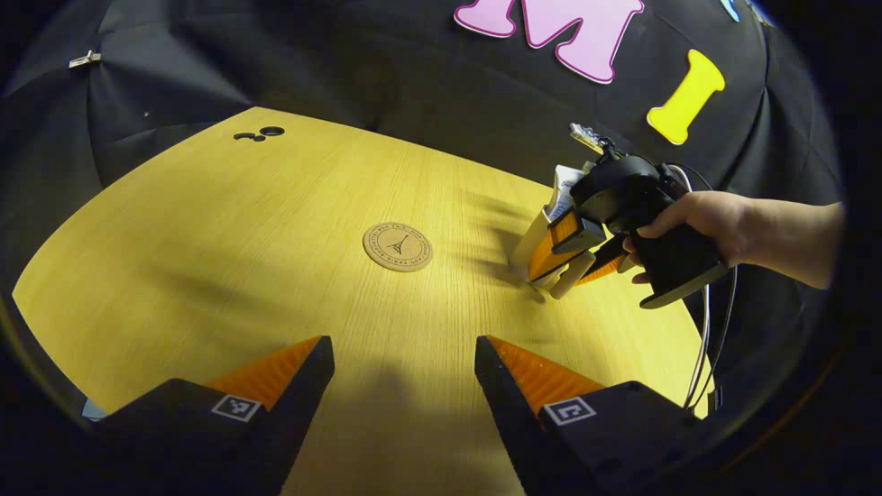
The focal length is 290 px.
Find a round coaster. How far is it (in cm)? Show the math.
Location: (395, 243)
Edges: (363, 247), (431, 247)
Span in the image = 431 − 363 = 68 px
Actual span ≈ 8.6 cm
Distance from the camera = focal length × actual span / span in the image = 290 × 8.6 / 68 = 36.7 cm
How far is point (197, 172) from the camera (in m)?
0.348
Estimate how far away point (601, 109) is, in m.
0.491
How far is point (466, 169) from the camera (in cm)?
60.8
